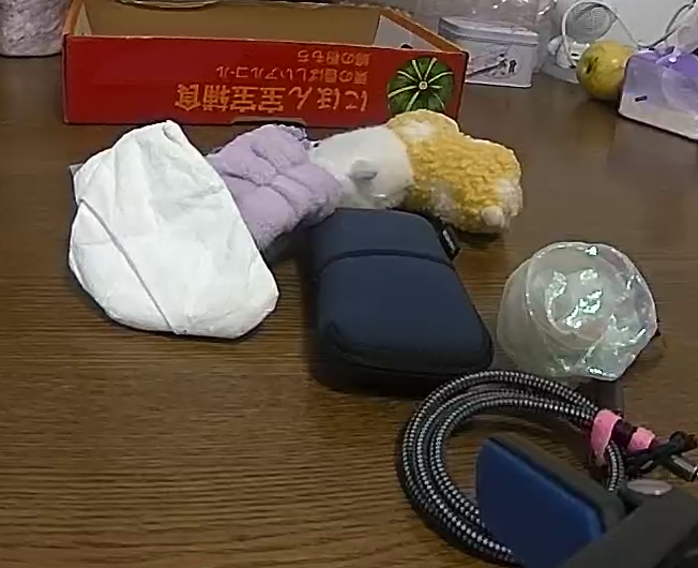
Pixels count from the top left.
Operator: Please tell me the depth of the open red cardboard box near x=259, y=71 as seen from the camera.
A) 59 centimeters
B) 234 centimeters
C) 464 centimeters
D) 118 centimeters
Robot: A
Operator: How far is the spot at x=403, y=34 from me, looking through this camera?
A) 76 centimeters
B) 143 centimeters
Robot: A
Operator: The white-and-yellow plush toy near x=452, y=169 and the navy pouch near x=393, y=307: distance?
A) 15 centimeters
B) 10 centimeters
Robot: A
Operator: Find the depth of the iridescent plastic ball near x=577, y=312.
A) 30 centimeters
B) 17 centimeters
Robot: A
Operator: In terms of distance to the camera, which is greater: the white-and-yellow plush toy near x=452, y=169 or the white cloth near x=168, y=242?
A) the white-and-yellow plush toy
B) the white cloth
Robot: A
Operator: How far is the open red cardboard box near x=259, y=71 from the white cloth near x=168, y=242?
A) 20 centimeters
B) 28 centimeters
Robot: B
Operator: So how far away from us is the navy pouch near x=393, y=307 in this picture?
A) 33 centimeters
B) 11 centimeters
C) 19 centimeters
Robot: A
